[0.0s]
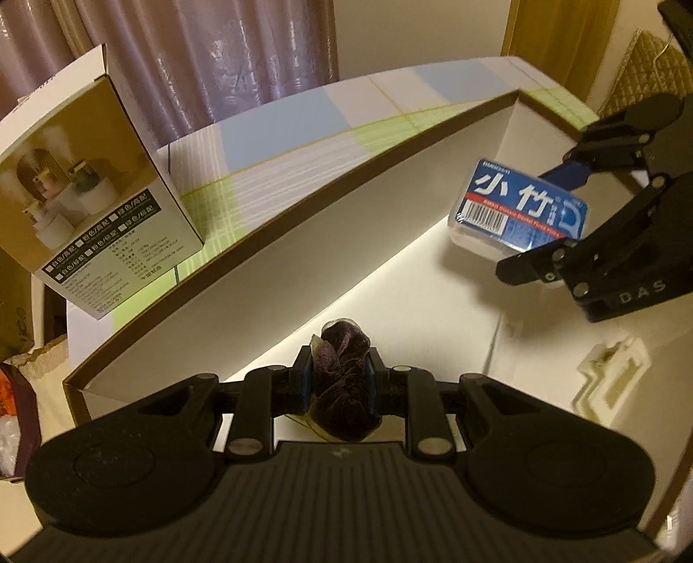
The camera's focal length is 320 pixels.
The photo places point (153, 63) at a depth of 808 mm.
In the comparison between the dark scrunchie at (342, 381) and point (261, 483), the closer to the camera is point (261, 483).
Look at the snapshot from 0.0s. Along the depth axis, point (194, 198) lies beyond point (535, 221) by 146 mm.
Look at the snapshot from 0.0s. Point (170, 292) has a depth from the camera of 122 mm.
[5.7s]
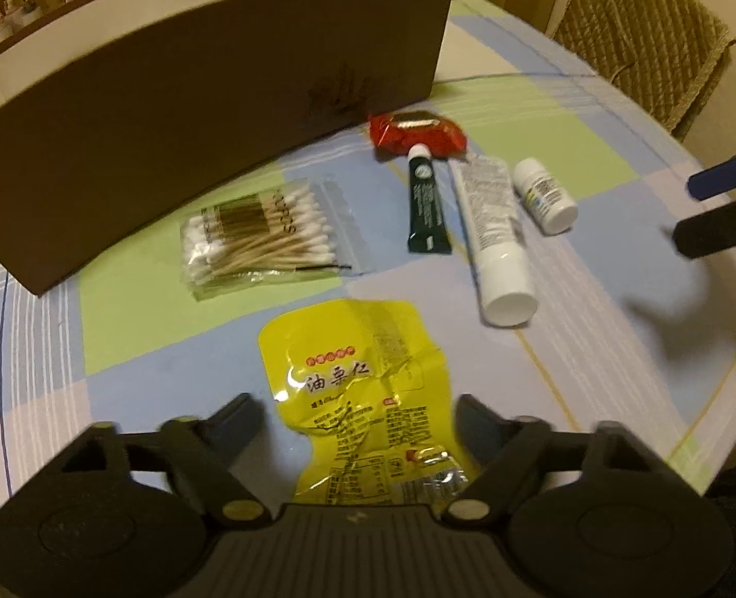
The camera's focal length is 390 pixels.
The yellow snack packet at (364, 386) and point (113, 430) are 94 mm apart.
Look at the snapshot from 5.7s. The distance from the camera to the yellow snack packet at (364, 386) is 149 mm.
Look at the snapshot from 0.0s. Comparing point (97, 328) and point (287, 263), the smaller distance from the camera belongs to point (287, 263).
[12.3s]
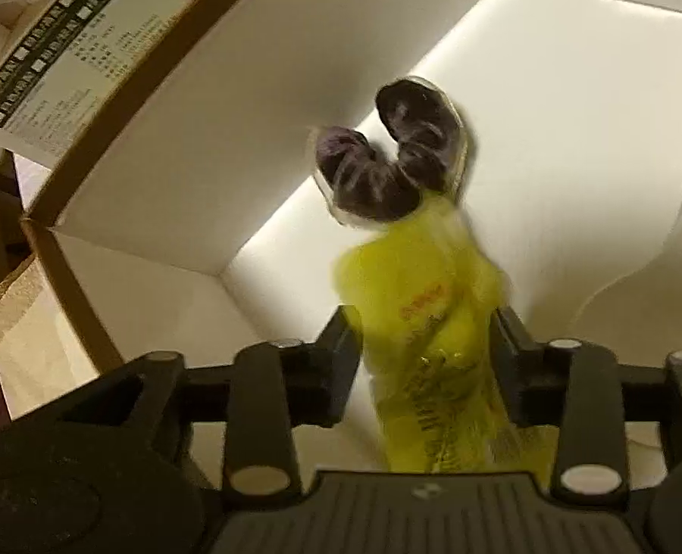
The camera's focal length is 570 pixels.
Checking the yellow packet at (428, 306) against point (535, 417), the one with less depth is point (535, 417).
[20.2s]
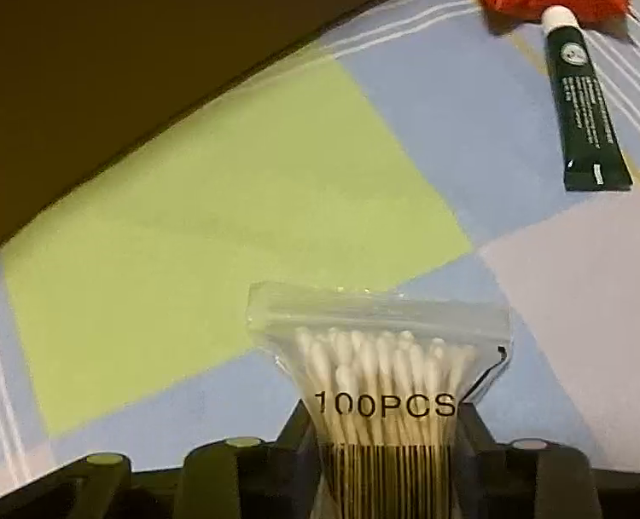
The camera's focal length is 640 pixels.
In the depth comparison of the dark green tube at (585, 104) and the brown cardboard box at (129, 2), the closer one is the brown cardboard box.
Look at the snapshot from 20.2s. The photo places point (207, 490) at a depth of 86 mm.
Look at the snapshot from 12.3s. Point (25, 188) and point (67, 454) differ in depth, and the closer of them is point (67, 454).
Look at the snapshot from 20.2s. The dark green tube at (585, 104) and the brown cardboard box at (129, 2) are 157 mm apart.
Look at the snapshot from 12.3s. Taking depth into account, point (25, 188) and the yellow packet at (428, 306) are 284 mm apart.
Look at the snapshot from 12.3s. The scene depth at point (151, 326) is 177 mm.
